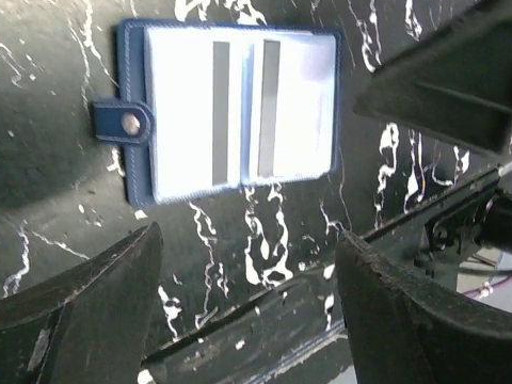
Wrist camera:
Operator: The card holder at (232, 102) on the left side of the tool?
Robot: Yes
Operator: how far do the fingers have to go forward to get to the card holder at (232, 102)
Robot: About 11.7 centimetres along the axis.
